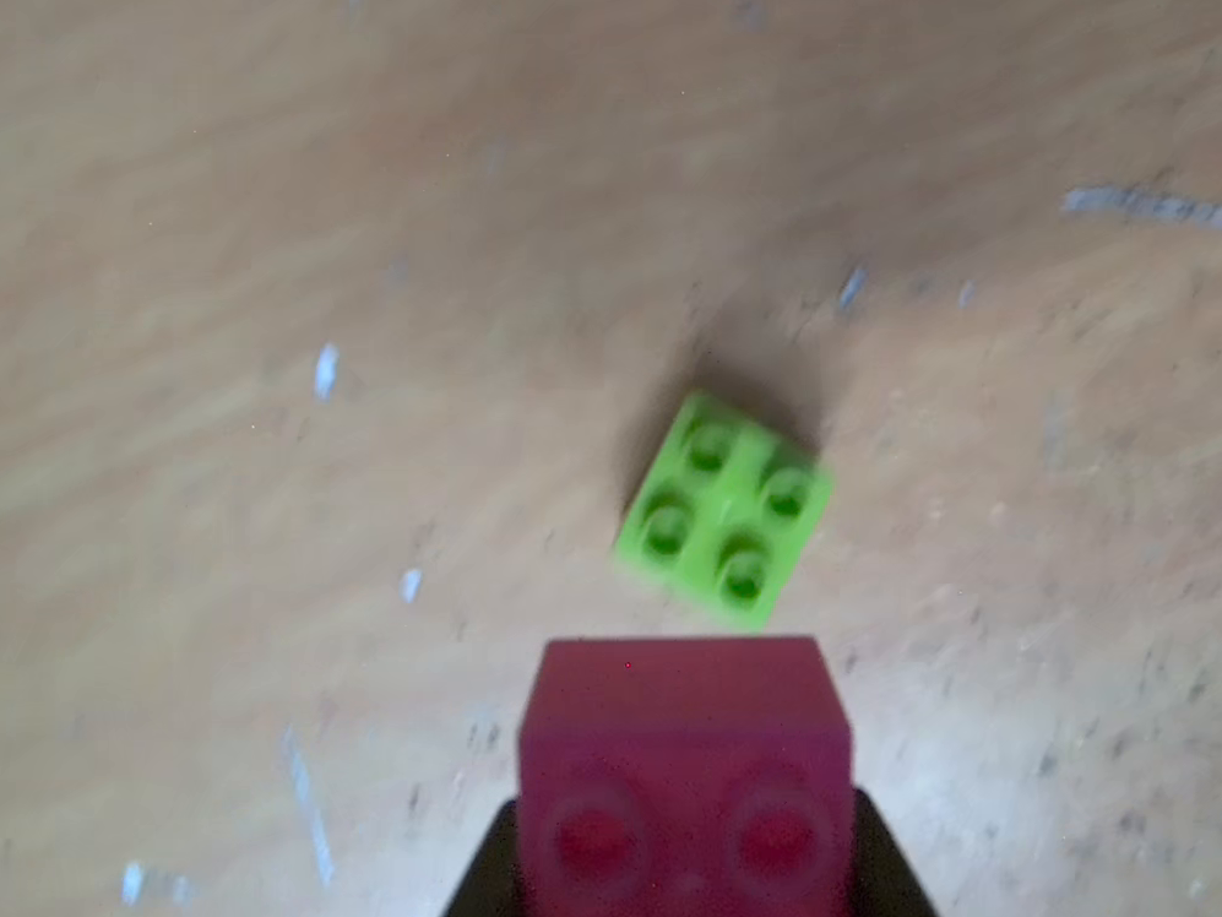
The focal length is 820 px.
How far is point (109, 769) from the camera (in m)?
0.177
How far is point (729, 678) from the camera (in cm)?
7.8
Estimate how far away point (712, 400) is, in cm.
17.2
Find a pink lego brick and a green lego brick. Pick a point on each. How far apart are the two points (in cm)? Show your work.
Pink lego brick: pixel (688, 803), depth ≈ 6.9 cm
Green lego brick: pixel (729, 503), depth ≈ 15.3 cm
Gap in the image plane ≈ 1.6 cm
Depth gap = 15.3 - 6.9 = 8.4 cm
Total distance = sqrt(gap in the image plane^2 + depth gap^2) = sqrt(1.6^2 + 8.4^2) = 8.6 cm
